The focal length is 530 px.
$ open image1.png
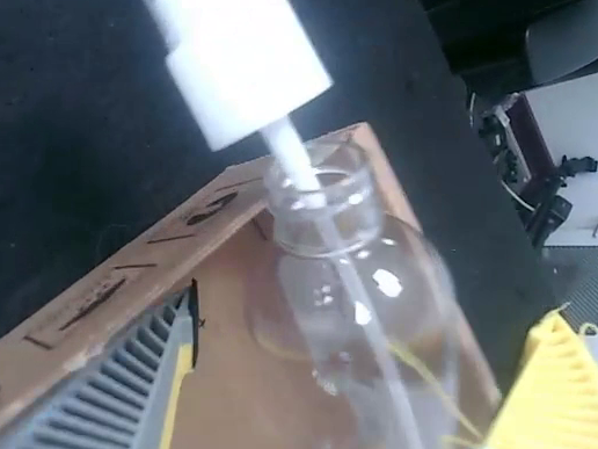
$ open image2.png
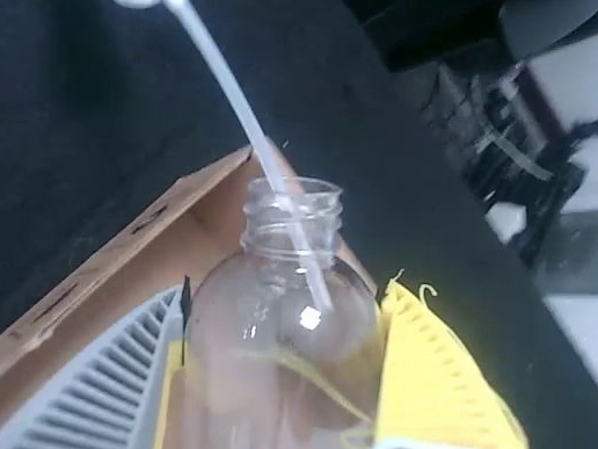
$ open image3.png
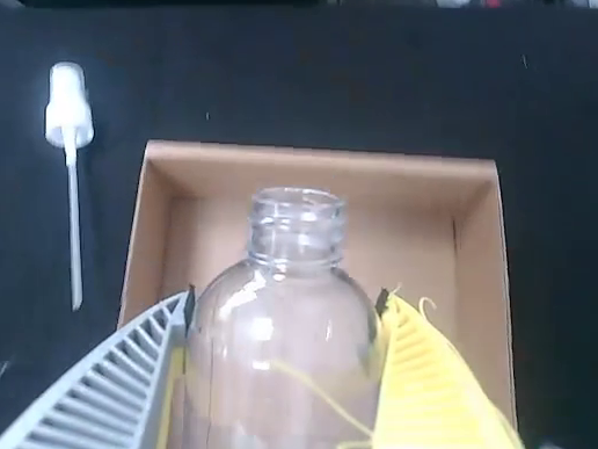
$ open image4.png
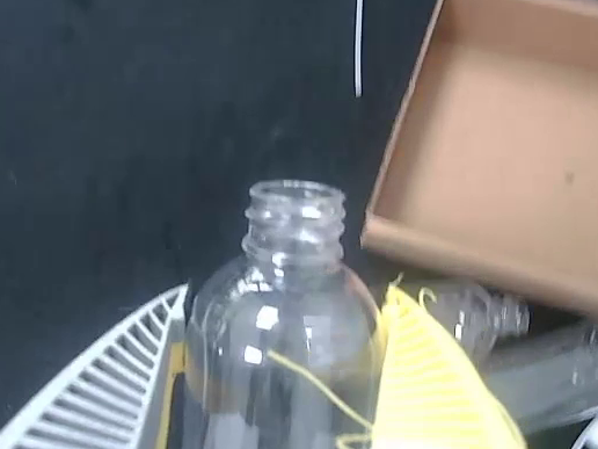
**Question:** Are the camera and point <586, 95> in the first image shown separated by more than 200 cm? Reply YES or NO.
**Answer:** NO.

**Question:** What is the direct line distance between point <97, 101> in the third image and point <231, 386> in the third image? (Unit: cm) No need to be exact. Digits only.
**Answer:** 24

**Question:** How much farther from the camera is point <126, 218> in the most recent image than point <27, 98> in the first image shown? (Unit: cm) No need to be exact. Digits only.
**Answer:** 21

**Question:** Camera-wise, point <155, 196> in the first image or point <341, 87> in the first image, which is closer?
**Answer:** point <155, 196> in the first image

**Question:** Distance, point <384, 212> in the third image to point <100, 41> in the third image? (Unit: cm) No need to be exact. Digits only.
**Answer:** 19

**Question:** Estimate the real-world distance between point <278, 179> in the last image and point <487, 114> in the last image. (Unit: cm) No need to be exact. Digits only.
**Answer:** 13

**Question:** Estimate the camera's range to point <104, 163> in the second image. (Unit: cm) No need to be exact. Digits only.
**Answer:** 16

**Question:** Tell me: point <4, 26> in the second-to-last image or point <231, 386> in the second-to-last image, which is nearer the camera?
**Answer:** point <231, 386> in the second-to-last image

